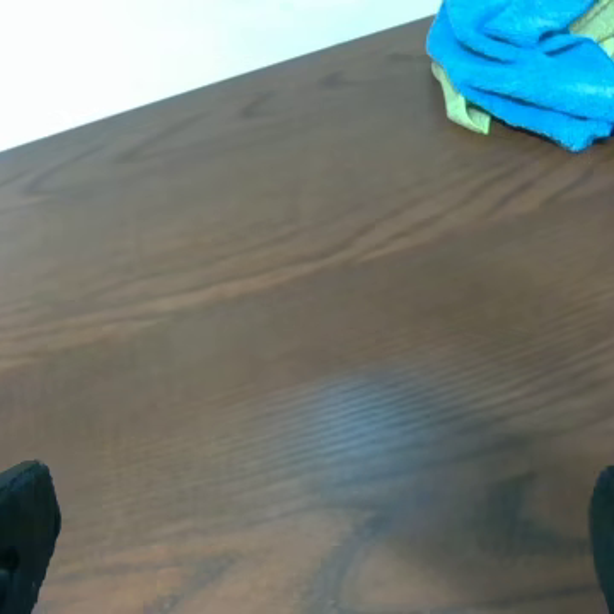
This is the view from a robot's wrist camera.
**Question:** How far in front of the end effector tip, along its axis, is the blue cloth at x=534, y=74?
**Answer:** Around 39.3 cm to go.

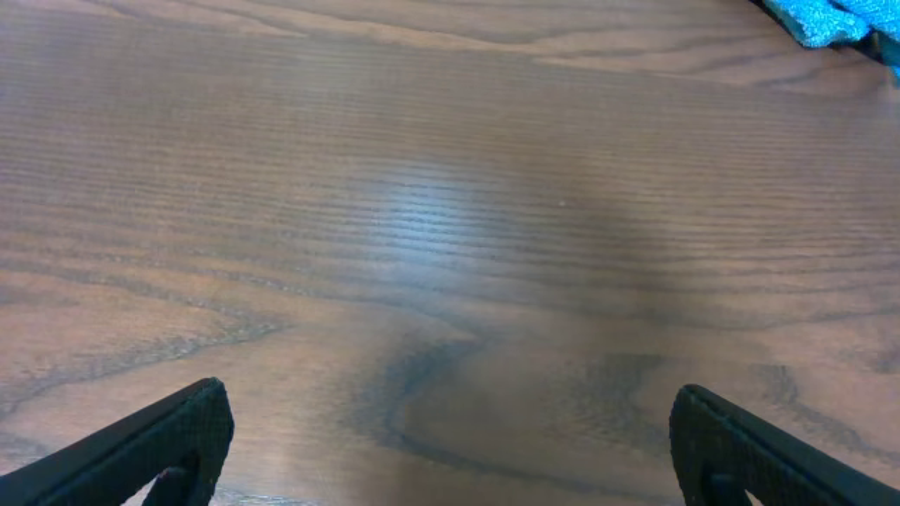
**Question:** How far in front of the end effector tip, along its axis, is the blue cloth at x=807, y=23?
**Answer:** Around 26.4 cm to go.

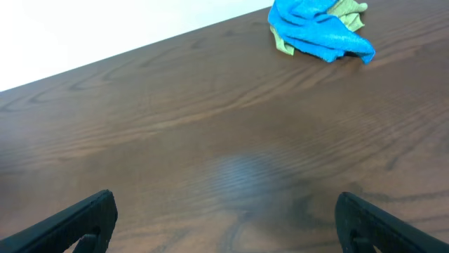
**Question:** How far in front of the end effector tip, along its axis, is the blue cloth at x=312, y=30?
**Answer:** Around 39.3 cm to go.

